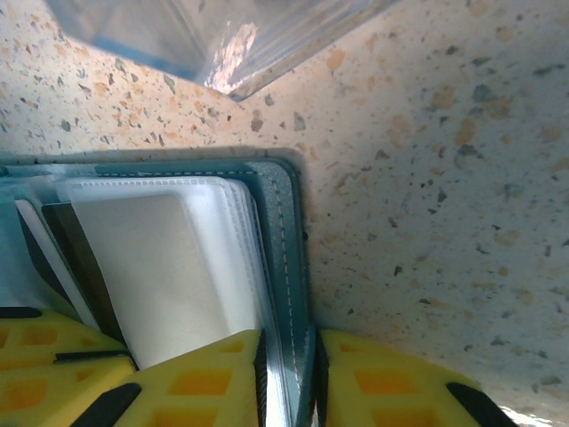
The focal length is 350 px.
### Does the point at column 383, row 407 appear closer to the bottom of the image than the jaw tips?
yes

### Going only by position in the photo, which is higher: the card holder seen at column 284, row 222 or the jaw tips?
the card holder seen at column 284, row 222

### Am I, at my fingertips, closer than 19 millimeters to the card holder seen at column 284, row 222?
no

